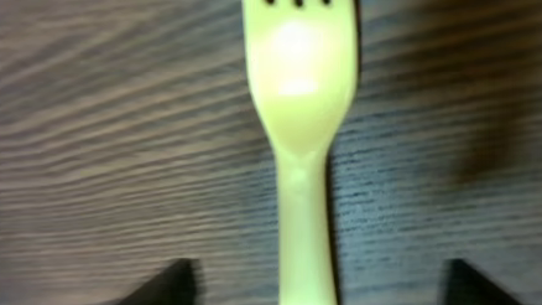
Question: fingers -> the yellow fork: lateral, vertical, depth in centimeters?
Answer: Left 0.3 cm, up 5.4 cm, forward 1.7 cm.

